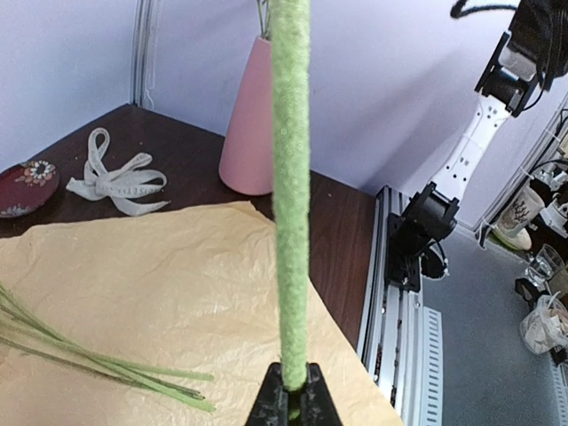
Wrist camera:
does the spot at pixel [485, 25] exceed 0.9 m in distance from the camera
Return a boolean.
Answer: False
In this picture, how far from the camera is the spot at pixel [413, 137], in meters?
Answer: Somewhere near 0.624 m.
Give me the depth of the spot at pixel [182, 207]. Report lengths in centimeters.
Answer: About 47.6 cm.
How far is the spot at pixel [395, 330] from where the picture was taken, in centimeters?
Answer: Approximately 41.3 cm.
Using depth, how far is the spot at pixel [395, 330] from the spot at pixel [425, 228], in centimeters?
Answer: Straight line: 17.5 cm.
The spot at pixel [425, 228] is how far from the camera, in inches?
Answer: 18.3 in or so.
